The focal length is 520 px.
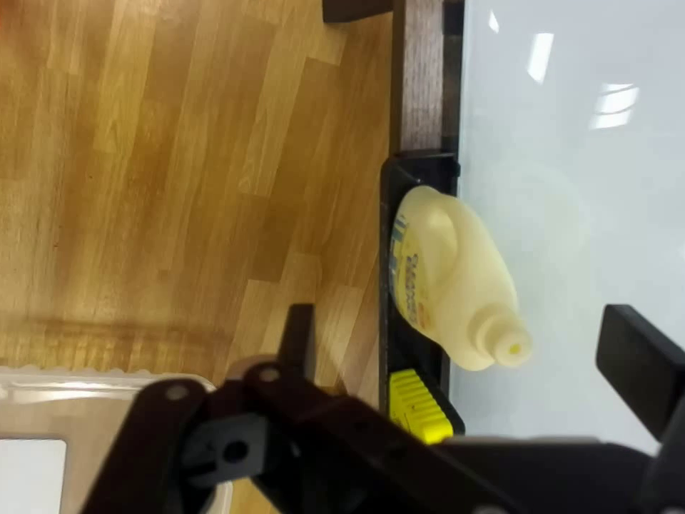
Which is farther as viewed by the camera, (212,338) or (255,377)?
(212,338)

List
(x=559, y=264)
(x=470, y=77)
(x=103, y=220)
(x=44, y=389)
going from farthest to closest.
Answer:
(x=44, y=389), (x=103, y=220), (x=559, y=264), (x=470, y=77)

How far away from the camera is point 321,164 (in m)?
0.418

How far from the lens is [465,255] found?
6.96 inches

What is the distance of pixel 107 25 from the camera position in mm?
350

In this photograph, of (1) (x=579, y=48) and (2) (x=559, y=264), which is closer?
(1) (x=579, y=48)

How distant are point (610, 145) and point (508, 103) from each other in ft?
0.180

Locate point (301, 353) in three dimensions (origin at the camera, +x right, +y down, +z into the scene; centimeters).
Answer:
(-1.0, 2.3, 12.7)

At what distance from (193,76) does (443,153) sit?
0.226 m

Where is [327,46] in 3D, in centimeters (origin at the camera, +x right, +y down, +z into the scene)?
(-1.1, -15.5, 38.7)

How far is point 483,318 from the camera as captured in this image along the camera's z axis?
16.4cm

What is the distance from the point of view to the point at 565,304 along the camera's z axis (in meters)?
0.257

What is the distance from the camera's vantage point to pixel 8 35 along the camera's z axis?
13.36 inches

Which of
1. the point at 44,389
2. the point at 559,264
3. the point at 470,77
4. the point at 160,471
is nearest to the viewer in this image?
the point at 160,471

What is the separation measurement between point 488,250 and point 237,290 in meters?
0.299

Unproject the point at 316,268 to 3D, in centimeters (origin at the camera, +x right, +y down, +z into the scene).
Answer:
(-2.2, 1.0, 45.1)

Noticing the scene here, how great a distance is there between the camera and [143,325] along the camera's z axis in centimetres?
43.2

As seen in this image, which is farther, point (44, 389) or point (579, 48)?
point (44, 389)

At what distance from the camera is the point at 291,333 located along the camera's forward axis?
0.447 feet

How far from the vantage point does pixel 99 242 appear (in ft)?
1.310

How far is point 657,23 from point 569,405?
0.193 metres

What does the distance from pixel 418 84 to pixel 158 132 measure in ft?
0.762

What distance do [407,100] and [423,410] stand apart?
14.1 cm
